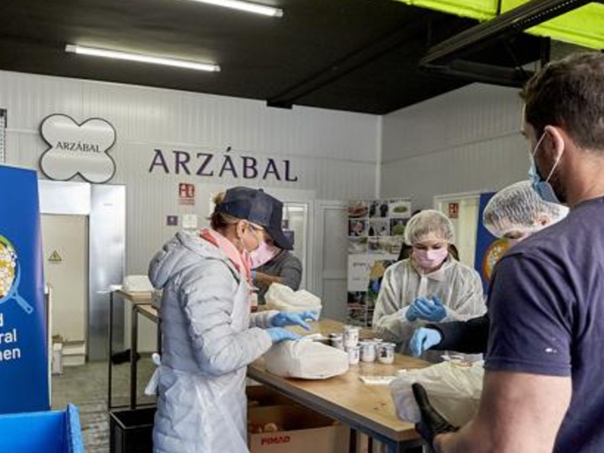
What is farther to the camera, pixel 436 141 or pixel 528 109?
pixel 436 141

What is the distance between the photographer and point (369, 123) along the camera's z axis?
8395 millimetres

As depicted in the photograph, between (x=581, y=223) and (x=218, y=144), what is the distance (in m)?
6.92

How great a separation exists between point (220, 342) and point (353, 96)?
598cm

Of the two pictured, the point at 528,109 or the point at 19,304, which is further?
the point at 19,304

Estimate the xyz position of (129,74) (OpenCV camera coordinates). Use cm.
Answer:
(-201, -178, 664)

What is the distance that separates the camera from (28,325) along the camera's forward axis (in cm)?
337

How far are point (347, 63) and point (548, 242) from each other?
5.40 metres

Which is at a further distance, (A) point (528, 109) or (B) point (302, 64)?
(B) point (302, 64)

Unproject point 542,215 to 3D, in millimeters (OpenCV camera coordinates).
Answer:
(932, -41, 2147)

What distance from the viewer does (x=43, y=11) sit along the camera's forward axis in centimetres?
480

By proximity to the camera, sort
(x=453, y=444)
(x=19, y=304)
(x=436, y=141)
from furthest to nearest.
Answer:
(x=436, y=141)
(x=19, y=304)
(x=453, y=444)

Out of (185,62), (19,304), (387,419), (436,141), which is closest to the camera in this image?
(387,419)

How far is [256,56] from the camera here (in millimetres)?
5836

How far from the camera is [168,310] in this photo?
1969 millimetres

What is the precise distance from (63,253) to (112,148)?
1.43 m

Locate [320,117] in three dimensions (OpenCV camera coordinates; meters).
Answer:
(0.27, -1.57, 8.08)

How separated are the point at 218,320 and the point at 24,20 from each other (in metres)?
4.39

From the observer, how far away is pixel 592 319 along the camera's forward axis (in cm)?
85

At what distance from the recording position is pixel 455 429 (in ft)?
4.19

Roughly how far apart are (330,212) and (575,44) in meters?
4.45

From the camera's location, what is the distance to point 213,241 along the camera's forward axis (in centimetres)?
206

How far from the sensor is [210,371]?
6.19ft
